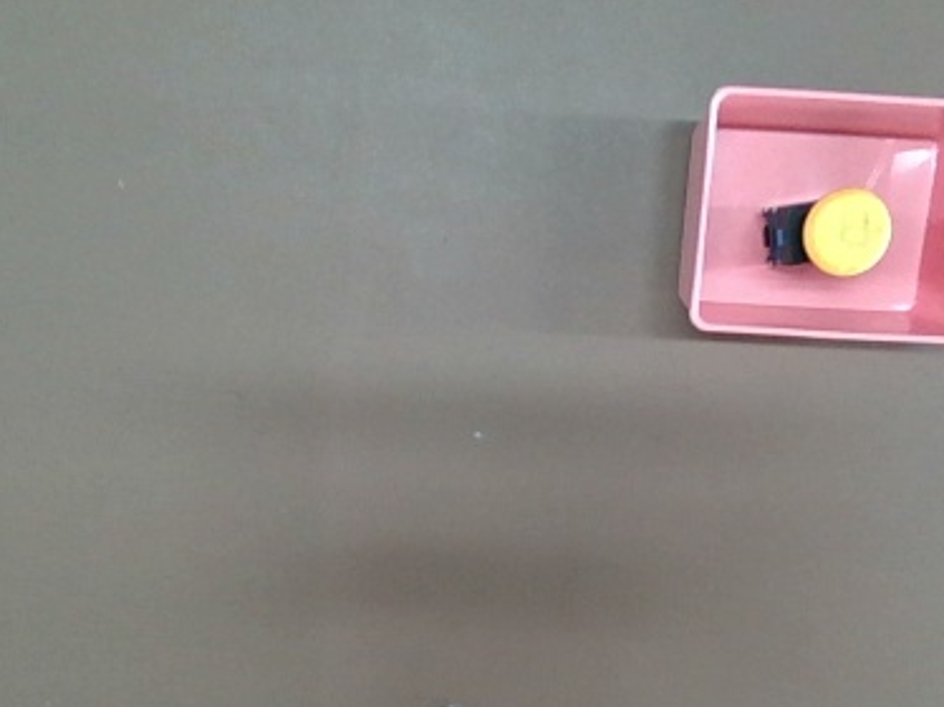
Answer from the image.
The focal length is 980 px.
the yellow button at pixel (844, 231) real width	1.5 inches
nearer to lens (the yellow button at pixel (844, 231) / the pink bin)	The yellow button
